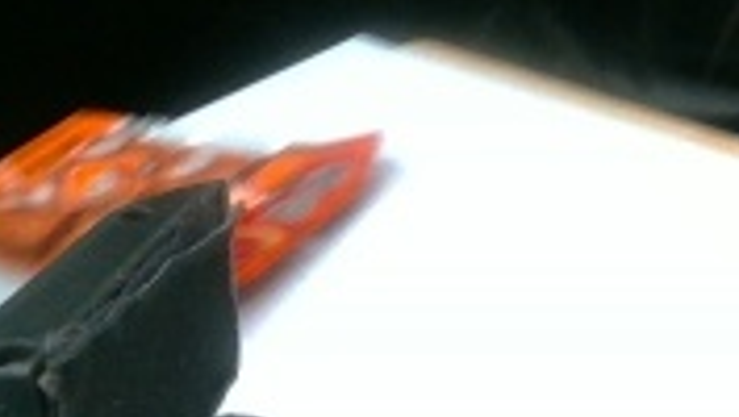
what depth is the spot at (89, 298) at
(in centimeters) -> 7.5 cm
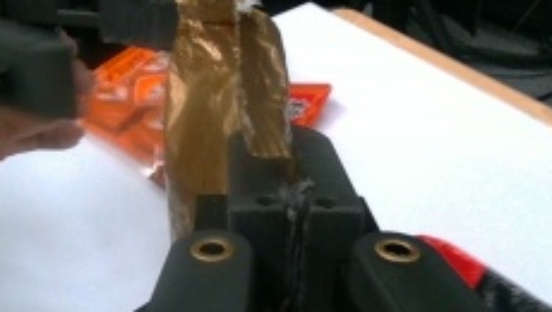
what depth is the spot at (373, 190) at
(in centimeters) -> 44.9 cm
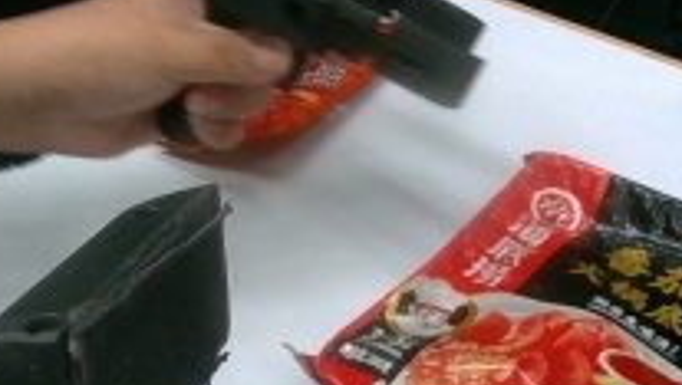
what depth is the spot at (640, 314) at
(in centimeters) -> 29.8 cm
